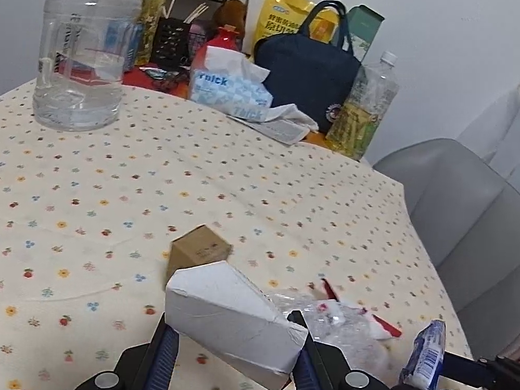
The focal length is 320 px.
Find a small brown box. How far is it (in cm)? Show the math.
Location: (199, 252)
Edge pixels: (167, 259), (224, 239)
Span in pixels = sqrt((224 - 167)^2 + (259 - 239)^2) = 60 px
Actual span ≈ 3.8 cm
Distance = focal length * actual span / span in pixels = 320 * 3.8 / 60 = 20.3 cm
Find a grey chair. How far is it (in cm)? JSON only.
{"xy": [479, 229], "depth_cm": 52.0}
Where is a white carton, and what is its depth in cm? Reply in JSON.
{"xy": [235, 323], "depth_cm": 10.8}
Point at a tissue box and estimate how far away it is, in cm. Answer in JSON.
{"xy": [230, 88], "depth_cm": 49.6}
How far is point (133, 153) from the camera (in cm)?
33.9
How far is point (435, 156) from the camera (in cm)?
58.5
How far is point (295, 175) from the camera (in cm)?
43.1
